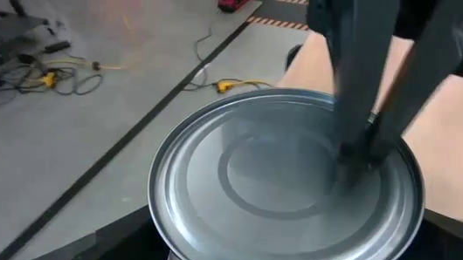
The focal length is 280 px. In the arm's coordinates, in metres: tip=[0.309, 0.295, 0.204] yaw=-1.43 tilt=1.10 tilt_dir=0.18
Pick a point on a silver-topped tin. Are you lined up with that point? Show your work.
Silver-topped tin: pixel (284, 196)
Where the gripper would land if lowered vertically: (282, 209)
Error right in the picture: about 0.001 m
Error up in the picture: about -0.010 m, after correcting for the viewing angle (in raw pixels, the point is above the landing spot)
Picture right, in the arm's axes = (cos(yaw), sin(yaw)) = (cos(-1.43), sin(-1.43)) = (0.140, -0.990)
Picture up, in the arm's axes = (-sin(yaw), cos(yaw)) = (0.990, 0.140)
Move = error right * picture right + error up * picture up = 0.001 * (0.140, -0.990) + (-0.010) * (0.990, 0.140) = (-0.010, -0.002) m
New position = tip + move = (0.309, 0.295) + (-0.010, -0.002) = (0.299, 0.293) m
Distance to move = sqrt((-0.010)^2 + (-0.002)^2) = 0.010 m
Lined up (within 0.02 m)? 0.010 < 0.02, so yes
